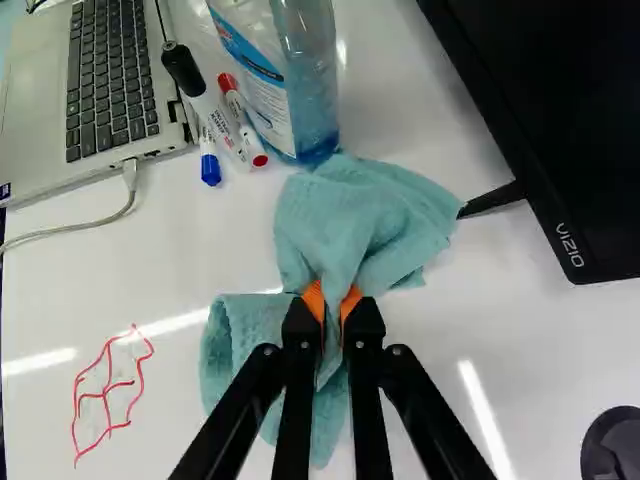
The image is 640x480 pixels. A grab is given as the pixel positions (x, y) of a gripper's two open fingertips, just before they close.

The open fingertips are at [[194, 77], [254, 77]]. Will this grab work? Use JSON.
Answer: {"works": false, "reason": "blocked"}

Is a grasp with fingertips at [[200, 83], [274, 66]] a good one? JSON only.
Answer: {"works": false, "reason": "finger_hits_object"}

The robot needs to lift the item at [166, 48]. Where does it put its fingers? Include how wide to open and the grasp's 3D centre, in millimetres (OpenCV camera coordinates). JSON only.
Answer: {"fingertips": [[175, 84], [226, 89]], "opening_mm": 39, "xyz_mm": [-90, -114, 165]}

